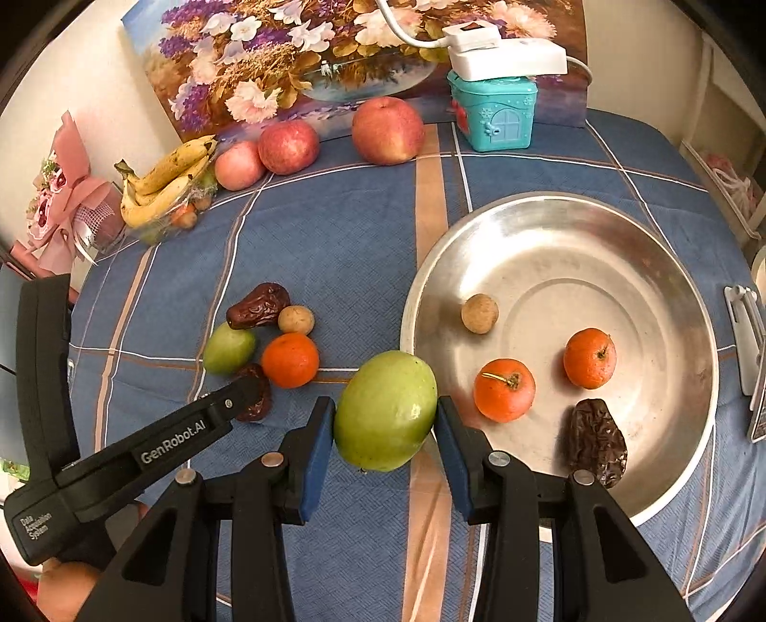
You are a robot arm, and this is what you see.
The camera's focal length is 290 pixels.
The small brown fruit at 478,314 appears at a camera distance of 17 centimeters.
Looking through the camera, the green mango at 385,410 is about 10 centimeters away.
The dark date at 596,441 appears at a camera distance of 12 centimeters.
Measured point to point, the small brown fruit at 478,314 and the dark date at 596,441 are 11 centimeters apart.
